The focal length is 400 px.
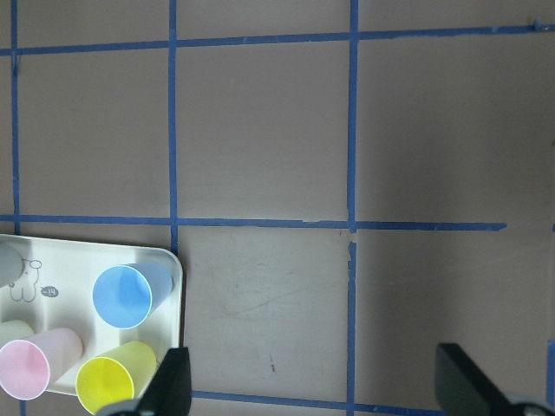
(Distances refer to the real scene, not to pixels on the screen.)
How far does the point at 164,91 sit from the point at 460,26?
386mm

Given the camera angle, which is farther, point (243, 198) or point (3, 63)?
point (3, 63)

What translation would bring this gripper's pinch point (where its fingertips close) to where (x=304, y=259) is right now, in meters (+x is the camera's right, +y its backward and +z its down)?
(0.020, -0.367, 0.008)

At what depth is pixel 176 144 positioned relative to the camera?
0.546 meters

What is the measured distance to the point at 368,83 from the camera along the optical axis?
50.6 centimetres

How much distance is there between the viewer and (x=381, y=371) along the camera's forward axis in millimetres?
518

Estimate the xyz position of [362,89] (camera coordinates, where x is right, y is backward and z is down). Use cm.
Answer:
(10.5, -50.8, -15.1)

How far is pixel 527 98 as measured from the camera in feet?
1.576

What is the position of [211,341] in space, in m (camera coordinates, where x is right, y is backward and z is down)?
(-0.094, -0.550, 0.181)

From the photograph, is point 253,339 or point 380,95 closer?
point 380,95

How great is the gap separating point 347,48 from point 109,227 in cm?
40.1

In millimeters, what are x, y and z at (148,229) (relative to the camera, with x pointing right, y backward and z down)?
(-181, -556, 27)

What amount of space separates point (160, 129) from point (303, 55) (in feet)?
0.704

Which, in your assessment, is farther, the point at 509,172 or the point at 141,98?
the point at 141,98

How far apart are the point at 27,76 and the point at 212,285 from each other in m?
0.399

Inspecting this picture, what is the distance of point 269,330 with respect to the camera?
0.538 meters

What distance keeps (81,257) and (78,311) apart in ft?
0.255

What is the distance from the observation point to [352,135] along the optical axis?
512 mm

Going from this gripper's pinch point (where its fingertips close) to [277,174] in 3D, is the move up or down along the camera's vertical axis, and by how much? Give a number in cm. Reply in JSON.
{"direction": "up", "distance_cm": 10.3}

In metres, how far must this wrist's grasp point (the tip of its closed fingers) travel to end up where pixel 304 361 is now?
0.400

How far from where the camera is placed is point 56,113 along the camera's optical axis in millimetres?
569

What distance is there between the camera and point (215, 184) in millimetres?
540

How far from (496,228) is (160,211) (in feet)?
1.421

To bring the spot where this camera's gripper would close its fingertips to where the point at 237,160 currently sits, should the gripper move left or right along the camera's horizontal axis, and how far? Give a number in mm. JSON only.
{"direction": "left", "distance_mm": 69}

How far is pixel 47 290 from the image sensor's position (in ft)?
1.905
